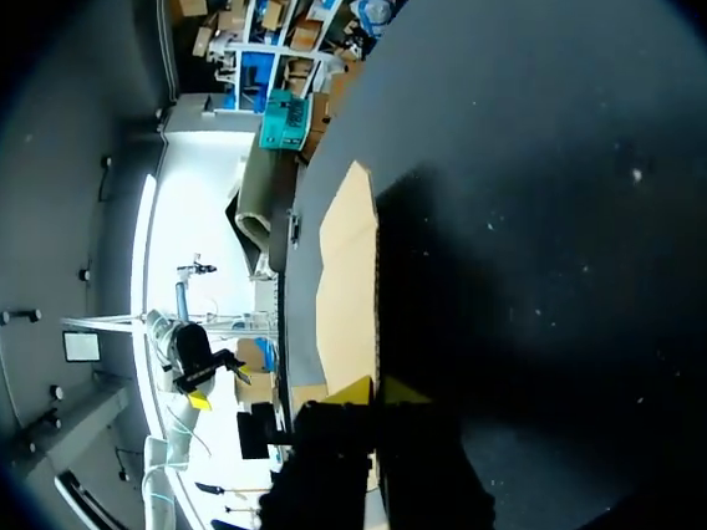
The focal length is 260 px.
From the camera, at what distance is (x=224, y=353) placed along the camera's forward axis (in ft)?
1.40

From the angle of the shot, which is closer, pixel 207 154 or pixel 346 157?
pixel 346 157

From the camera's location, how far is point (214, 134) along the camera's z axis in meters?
2.81

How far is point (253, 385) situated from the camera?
1.67 metres

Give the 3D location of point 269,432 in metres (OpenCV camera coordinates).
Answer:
(-0.876, 1.651, 2.128)

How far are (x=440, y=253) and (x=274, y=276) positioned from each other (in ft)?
5.57

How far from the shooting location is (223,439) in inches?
95.05

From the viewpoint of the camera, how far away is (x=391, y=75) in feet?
0.66

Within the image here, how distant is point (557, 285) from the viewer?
0.07 meters

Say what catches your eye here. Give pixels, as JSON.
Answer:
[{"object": "flat box", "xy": [346, 284]}]

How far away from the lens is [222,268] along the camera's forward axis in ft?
9.47

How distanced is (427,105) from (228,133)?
3.60 meters

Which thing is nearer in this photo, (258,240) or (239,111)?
(258,240)

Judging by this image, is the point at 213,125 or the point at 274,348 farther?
the point at 213,125

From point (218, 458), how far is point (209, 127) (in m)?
4.29

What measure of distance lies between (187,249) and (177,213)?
50.5 cm

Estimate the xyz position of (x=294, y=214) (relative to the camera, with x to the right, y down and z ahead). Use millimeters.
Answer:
(-167, -141, 712)

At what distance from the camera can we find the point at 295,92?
2.56m
